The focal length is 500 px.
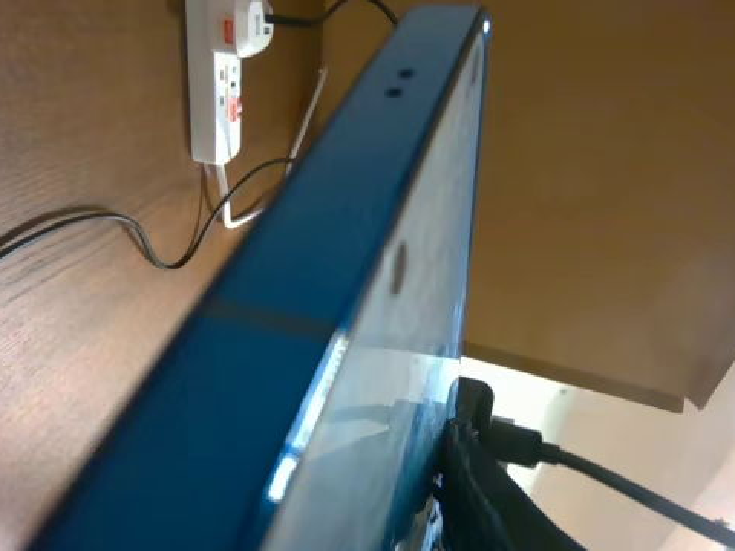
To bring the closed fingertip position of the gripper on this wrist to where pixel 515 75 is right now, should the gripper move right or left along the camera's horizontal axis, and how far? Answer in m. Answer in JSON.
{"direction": "right", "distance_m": 0.216}

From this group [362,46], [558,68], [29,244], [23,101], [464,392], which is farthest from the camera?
[362,46]

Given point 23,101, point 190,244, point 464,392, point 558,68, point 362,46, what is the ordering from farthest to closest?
1. point 362,46
2. point 558,68
3. point 190,244
4. point 23,101
5. point 464,392

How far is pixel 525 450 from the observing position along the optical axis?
0.20m

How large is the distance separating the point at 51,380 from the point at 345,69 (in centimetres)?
61.9

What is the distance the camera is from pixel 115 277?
0.39m

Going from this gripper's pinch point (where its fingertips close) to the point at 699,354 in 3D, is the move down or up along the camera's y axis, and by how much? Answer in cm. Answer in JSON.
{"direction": "down", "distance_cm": 11.0}

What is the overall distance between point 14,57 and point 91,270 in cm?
14.8

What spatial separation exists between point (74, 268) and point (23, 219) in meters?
0.06

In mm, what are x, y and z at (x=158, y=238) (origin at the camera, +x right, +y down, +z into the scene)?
(-182, -33, 439)

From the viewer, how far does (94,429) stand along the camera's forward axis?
0.41 meters

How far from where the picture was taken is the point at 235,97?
47.1 cm

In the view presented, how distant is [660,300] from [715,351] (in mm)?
149

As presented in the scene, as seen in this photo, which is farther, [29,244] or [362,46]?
[362,46]

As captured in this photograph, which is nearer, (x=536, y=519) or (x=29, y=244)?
(x=536, y=519)

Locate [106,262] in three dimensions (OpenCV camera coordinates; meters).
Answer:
(-0.194, -0.010, 0.376)

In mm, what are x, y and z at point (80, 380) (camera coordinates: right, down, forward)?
(-214, 78, 376)

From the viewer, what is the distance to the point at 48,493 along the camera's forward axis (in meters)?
0.37

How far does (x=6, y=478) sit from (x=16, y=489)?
0.01m

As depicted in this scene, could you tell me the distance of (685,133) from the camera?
709 mm

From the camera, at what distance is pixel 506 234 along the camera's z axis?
33.39 inches

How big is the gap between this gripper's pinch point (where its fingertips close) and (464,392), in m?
0.11

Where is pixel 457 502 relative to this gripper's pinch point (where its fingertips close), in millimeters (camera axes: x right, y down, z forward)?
(13, 4, -12)

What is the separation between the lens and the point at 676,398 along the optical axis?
0.93m

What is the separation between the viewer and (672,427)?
9.022ft

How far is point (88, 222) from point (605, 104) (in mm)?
689

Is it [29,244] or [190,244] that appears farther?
[190,244]
